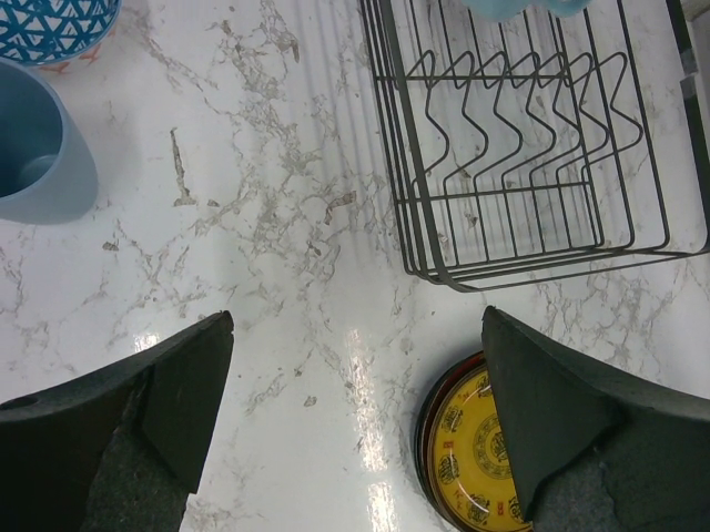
- In the picture, is the close pale blue plastic cup @ (64, 176) further left or further right than the yellow plate @ (469, 468)?
= left
- The yellow plate @ (469, 468) doesn't move, so does the close pale blue plastic cup @ (64, 176) have to travel farther from the camera or closer to the camera to get to it?
= farther
- Considering only the vertical axis of the image, is the yellow plate @ (469, 468) down or up from the close pale blue plastic cup @ (64, 176)?
= down
